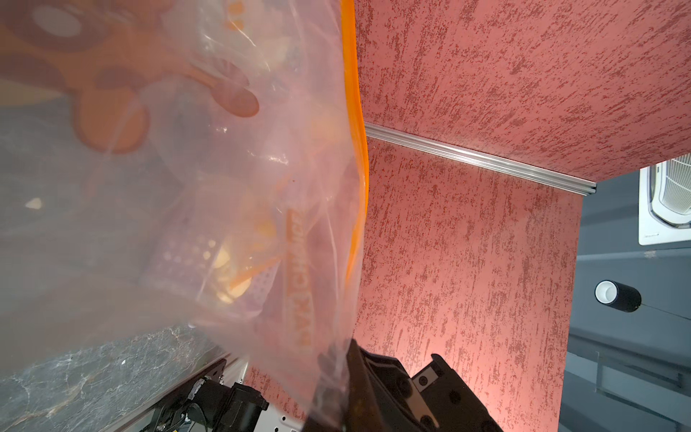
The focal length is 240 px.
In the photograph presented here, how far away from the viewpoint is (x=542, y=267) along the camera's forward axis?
31.26 inches

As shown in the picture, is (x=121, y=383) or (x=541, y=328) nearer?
(x=121, y=383)

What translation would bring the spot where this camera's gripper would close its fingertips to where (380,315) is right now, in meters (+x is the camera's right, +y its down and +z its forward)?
(0.121, 0.255, 0.688)

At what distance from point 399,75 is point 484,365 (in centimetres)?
83.3

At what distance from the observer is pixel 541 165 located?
2.635 ft

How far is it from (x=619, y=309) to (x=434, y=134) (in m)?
2.02

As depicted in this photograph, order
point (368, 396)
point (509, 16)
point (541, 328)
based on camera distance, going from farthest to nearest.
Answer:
point (541, 328), point (509, 16), point (368, 396)

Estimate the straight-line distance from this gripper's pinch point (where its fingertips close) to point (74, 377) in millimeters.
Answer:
326

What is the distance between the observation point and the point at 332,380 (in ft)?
0.24

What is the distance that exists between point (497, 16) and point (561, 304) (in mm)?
807

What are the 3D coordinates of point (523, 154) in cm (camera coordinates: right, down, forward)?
(58.0, -18.0, 78.0)

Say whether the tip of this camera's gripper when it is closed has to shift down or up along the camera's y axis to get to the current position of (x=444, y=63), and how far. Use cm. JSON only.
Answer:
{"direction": "up", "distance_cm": 37.3}

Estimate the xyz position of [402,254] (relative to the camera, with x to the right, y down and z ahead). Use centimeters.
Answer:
(20.1, 12.5, 81.8)

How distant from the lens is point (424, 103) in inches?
27.42

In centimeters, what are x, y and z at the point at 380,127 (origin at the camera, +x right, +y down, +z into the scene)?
(13.6, -29.2, 87.3)

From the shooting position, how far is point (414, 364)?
0.75 m

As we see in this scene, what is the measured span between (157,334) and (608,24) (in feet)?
2.71

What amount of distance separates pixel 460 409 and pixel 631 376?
2.88m

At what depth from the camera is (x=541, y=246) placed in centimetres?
80.7

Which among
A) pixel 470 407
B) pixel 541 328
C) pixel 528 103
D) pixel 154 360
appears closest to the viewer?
pixel 470 407

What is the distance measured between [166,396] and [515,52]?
34.04 inches

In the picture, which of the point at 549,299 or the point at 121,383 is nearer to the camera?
the point at 121,383

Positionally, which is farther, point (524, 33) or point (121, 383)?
point (524, 33)

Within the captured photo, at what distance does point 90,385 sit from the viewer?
26.3 cm

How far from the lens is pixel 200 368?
0.49 m

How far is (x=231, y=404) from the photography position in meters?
0.43

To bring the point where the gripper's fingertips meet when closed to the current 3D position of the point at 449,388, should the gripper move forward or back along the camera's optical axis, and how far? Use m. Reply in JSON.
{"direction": "forward", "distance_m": 0.055}
